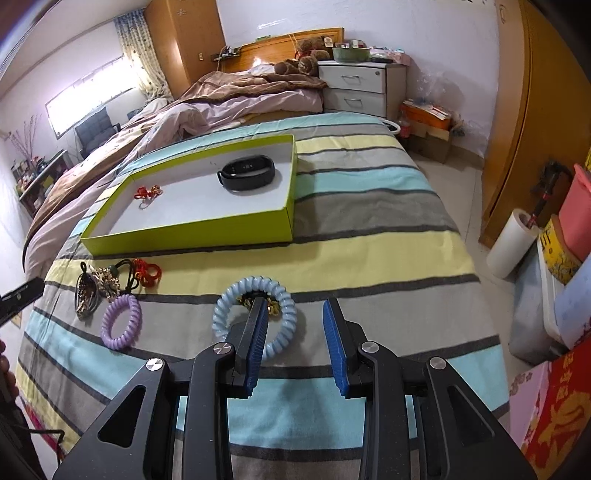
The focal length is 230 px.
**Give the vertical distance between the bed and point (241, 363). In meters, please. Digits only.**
0.057

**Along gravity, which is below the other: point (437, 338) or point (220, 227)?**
point (437, 338)

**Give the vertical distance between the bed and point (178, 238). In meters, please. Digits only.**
0.016

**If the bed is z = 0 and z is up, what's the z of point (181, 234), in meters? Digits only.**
0.022

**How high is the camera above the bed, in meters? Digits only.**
0.135

